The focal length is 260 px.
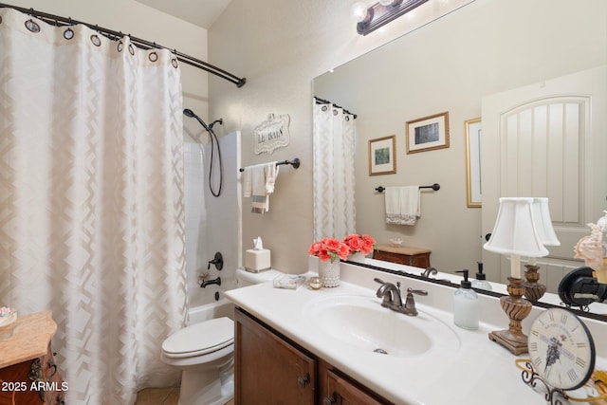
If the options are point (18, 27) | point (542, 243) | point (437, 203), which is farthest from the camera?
point (18, 27)

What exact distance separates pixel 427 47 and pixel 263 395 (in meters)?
1.52

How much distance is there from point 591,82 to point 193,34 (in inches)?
112

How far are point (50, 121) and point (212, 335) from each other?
152 centimetres

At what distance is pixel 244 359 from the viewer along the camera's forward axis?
3.67 ft

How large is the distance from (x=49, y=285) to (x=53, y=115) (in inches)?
37.7

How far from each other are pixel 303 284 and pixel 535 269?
900mm

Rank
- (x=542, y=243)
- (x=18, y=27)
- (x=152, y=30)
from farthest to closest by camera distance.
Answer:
(x=152, y=30)
(x=18, y=27)
(x=542, y=243)

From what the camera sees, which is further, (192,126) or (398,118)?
(192,126)

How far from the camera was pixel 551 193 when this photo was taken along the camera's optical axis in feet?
2.56

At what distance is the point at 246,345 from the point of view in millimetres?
1107

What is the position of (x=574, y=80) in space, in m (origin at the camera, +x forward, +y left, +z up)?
(0.75, -0.78, 0.35)

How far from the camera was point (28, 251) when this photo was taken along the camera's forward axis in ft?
4.58

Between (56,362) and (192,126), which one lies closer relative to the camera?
(56,362)

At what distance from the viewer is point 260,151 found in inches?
73.7

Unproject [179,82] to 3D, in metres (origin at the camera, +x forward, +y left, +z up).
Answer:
(1.82, 0.86, 0.84)

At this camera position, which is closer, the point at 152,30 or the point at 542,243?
the point at 542,243

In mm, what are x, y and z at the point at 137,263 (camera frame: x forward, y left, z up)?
(1620, 1033, -377)

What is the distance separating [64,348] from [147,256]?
62cm

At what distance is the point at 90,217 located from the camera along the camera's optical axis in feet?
4.97

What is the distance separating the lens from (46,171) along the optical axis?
145cm

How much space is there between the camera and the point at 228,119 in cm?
227

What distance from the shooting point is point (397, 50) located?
1.15 m
